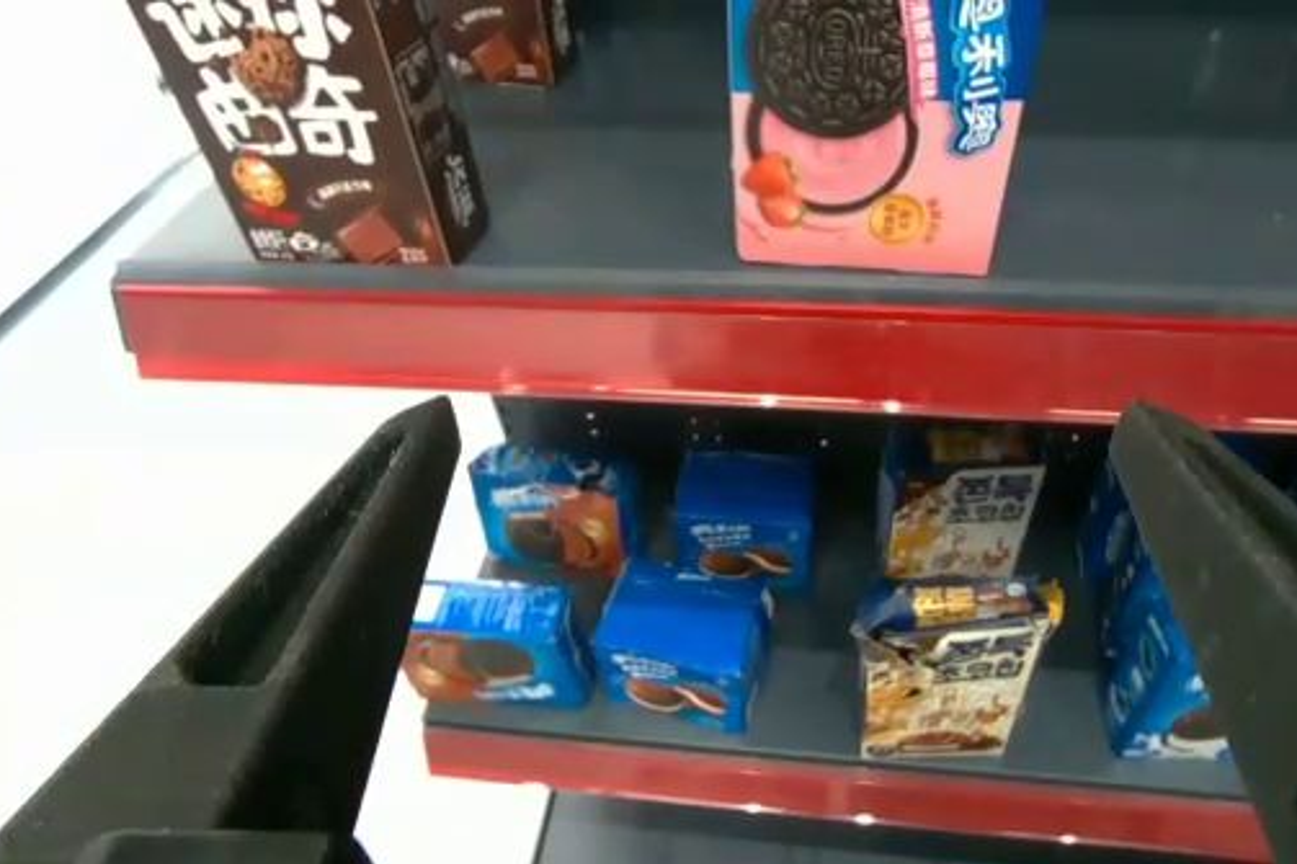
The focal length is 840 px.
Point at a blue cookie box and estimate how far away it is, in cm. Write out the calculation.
Pixel: (682, 633)
Opposite edges: (601, 621), (761, 661)
Apparent size = √((761 − 601)² + (661 − 621)²) = 165 px
Actual size ≈ 11.4 cm
Distance = focal length × actual size ÷ apparent size = 840 × 11.4 ÷ 165 = 58.0 cm
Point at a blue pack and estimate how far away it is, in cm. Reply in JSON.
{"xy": [498, 653], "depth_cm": 58.7}
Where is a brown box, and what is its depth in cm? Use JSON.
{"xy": [310, 81], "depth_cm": 27.7}
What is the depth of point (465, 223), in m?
0.330
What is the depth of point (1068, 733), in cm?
59.9
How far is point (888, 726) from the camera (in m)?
0.558
